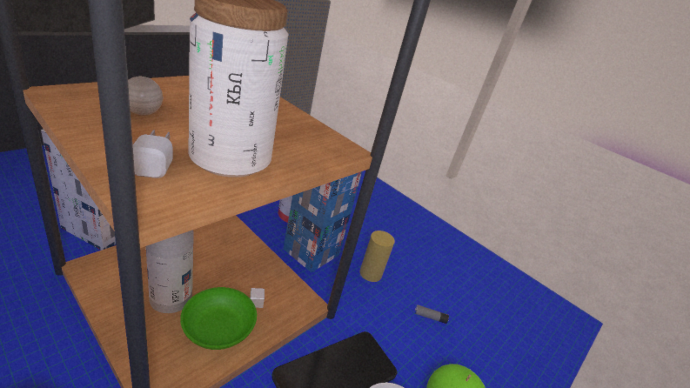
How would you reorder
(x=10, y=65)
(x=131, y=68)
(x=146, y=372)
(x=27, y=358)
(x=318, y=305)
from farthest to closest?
(x=131, y=68) > (x=318, y=305) > (x=27, y=358) > (x=10, y=65) > (x=146, y=372)

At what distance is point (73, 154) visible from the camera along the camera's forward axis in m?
0.33

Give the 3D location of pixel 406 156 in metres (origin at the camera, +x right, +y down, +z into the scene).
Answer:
(0.451, -0.278, 2.940)

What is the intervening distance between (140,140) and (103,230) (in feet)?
1.10

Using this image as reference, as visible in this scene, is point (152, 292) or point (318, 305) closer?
point (152, 292)

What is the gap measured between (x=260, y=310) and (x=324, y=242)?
5.71 inches

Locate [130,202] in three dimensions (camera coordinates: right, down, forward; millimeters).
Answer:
(-136, 5, 246)

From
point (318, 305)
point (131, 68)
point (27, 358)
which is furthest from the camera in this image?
point (131, 68)

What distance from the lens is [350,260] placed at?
1.734 feet

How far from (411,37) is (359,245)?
0.44 m

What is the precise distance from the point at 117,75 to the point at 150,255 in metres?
0.32

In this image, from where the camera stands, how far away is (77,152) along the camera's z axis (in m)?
0.33

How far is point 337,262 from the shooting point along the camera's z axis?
2.276 ft

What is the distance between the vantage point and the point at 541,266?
2.15m

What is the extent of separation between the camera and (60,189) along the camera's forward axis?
0.57 meters

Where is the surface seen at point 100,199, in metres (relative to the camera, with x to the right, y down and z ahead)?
(-0.184, 0.004, 0.292)

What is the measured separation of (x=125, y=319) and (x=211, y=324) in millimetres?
223

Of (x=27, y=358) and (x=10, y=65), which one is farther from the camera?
(x=27, y=358)

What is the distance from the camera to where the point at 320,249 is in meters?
0.64

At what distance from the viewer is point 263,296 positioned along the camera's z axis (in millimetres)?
552

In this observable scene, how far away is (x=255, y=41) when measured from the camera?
0.29 metres

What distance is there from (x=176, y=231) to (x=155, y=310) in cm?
28.2

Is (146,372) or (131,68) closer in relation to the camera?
(146,372)
